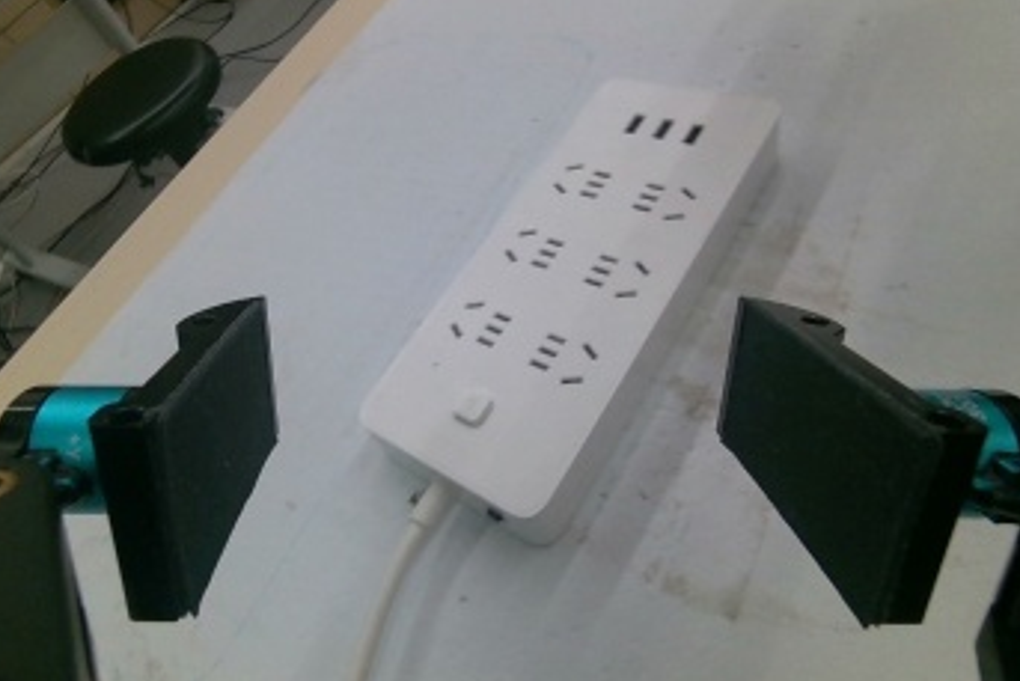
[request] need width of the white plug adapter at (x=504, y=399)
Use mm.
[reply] 91 mm
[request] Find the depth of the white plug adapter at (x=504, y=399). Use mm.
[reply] 240 mm
